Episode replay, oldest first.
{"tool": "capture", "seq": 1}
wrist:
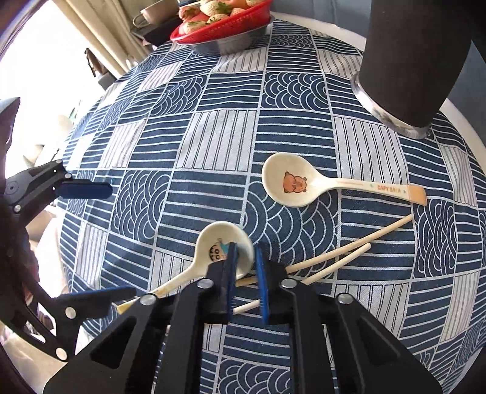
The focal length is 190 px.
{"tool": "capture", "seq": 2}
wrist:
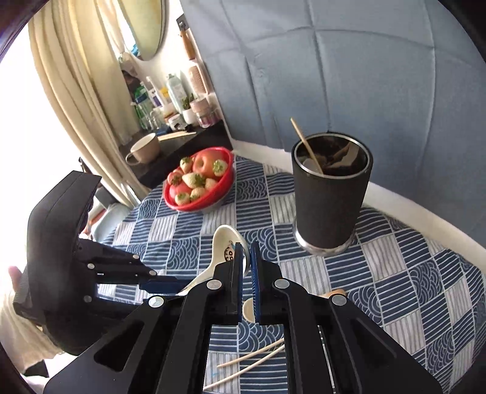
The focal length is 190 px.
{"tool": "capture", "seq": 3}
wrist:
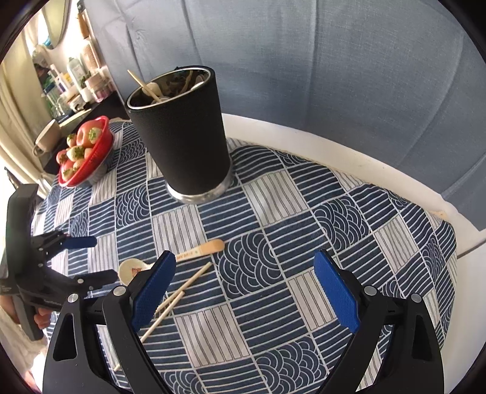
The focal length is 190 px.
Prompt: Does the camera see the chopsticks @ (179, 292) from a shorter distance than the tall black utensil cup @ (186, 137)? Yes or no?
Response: No

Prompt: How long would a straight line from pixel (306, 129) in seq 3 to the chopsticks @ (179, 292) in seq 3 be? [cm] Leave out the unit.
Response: 33.0

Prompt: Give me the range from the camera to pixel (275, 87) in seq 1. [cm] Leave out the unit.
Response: 17.9

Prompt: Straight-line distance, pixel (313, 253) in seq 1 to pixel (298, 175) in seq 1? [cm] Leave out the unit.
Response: 5.9

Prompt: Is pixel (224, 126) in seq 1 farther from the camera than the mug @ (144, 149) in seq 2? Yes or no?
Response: No

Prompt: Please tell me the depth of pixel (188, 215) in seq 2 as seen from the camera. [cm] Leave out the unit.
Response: 42.5

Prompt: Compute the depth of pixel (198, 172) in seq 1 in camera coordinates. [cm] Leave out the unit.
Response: 16.1

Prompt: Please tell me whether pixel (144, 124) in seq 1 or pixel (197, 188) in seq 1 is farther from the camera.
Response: pixel (144, 124) in seq 1

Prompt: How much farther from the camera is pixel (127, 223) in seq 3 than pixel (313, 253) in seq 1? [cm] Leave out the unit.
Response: 13.8

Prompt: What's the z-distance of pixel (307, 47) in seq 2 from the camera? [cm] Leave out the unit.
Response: 23.2

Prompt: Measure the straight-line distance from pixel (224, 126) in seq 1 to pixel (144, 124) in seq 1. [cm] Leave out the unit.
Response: 11.7

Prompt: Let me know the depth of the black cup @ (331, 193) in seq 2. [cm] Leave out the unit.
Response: 19.1

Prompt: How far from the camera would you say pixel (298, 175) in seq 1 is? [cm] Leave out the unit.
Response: 13.8

